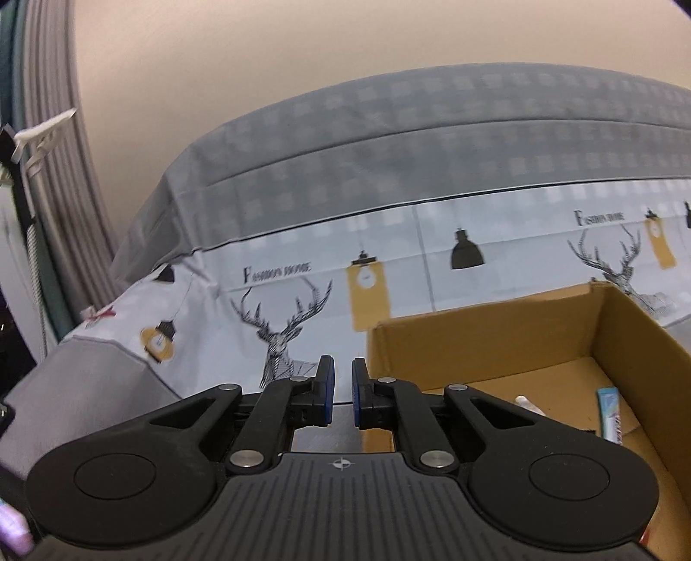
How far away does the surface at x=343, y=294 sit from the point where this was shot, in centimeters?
Estimated at 52.4 cm.
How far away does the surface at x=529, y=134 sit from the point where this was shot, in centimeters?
Estimated at 46.2 cm.
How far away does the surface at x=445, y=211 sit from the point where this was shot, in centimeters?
Estimated at 50.8 cm.
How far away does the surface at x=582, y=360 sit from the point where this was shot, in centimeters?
Estimated at 30.8 cm.
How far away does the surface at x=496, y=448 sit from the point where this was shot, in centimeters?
Estimated at 5.6 cm.
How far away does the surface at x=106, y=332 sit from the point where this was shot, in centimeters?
Estimated at 38.3 cm.
